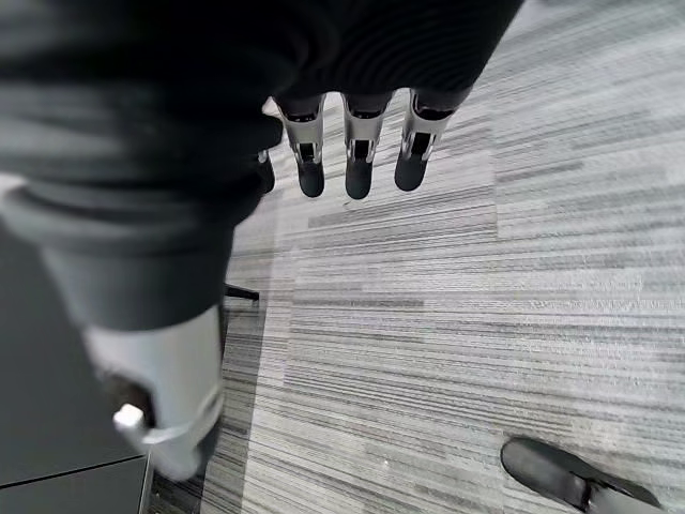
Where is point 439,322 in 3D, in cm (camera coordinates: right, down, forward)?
(20.4, 8.9, 59.3)

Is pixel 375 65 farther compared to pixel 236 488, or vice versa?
pixel 236 488

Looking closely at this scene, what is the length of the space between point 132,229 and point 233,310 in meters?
0.87

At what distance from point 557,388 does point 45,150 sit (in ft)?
1.97

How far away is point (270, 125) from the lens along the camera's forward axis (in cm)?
7.5

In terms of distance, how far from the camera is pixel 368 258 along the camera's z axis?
2.309 ft

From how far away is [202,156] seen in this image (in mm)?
66

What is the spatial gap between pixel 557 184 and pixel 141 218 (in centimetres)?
63.7

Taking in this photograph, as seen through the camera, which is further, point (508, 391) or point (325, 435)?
point (325, 435)

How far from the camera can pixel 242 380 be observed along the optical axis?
2.718 ft

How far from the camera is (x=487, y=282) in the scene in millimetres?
563

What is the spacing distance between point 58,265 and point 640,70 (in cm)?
75.9

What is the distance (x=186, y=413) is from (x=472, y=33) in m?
0.12

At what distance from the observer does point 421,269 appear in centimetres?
63.3

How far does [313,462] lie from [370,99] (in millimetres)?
716

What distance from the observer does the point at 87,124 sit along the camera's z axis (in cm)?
5.5

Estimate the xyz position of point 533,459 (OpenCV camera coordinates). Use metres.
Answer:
(0.284, 0.254, 0.452)

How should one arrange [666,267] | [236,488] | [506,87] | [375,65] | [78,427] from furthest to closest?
[236,488] → [506,87] → [78,427] → [666,267] → [375,65]

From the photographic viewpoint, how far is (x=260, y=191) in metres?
0.09

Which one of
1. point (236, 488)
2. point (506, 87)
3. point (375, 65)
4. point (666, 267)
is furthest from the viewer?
point (236, 488)

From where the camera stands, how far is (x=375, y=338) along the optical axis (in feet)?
2.15

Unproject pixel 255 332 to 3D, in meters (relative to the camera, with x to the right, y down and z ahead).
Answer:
(-0.174, 0.150, 0.841)

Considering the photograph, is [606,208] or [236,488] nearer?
[606,208]
